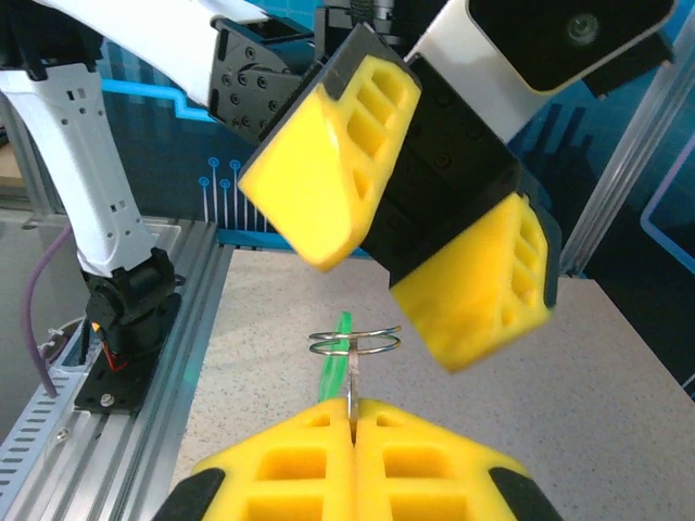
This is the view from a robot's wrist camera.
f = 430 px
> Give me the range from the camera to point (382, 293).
713mm
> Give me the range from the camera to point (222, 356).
557mm
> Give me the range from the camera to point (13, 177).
761mm
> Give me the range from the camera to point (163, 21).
255mm
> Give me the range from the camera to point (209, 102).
255mm
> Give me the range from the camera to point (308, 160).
94mm
